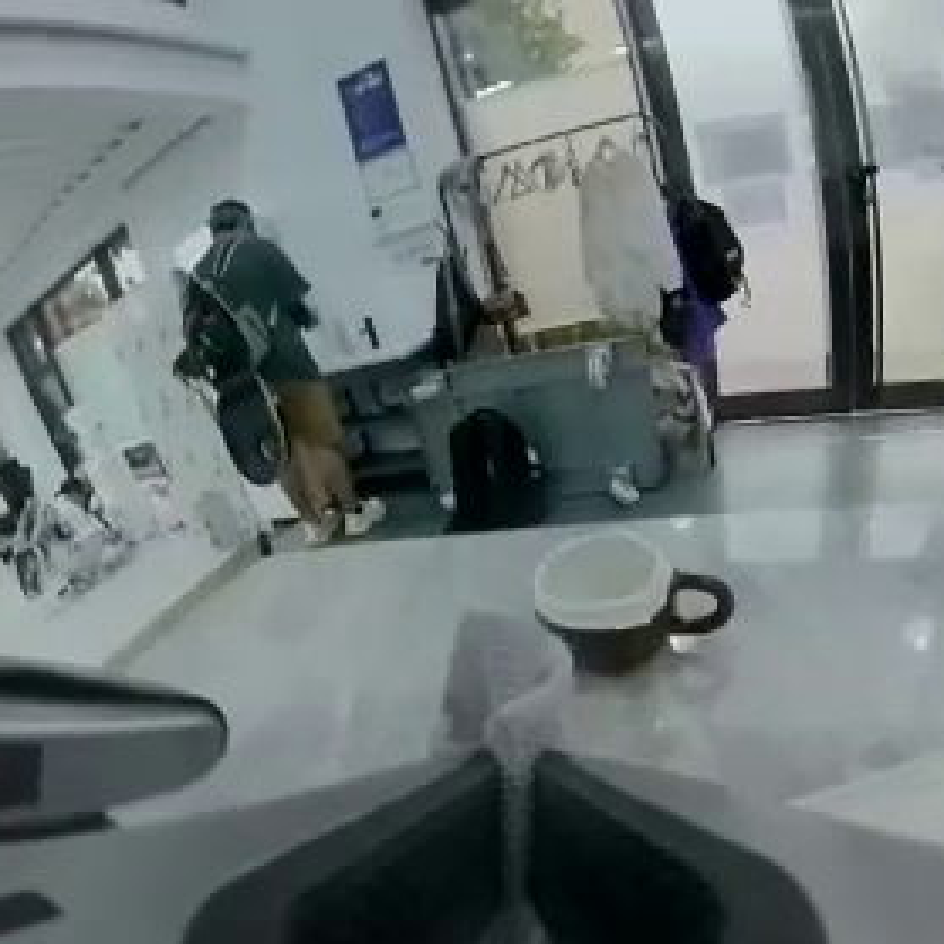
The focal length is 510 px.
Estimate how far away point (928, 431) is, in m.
1.998
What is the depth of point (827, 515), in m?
0.436
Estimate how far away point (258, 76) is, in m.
2.056
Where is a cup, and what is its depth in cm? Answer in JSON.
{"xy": [600, 617], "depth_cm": 30.4}
